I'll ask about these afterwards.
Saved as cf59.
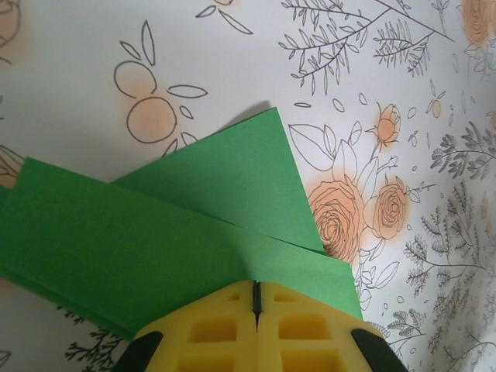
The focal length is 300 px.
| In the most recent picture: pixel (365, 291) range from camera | 13.4 cm |
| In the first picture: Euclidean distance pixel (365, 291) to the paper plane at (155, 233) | 10.1 cm |
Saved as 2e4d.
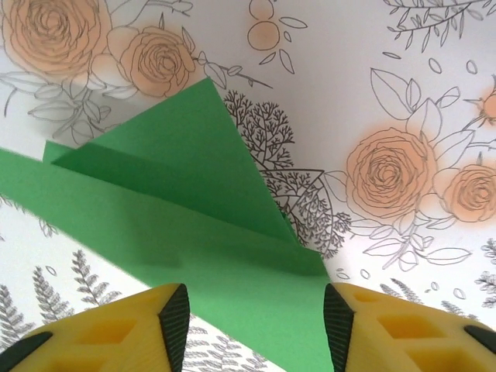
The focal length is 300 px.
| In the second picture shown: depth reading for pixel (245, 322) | 13.8 cm |
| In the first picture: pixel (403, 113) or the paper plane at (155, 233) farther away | Pixel (403, 113) |
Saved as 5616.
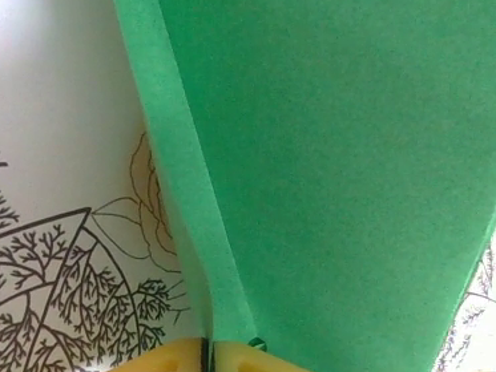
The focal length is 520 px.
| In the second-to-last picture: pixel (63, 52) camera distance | 11.7 cm |
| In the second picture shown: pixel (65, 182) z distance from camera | 11.8 cm |
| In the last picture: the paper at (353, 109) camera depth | 8.5 cm |
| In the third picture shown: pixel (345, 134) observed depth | 8.7 cm |
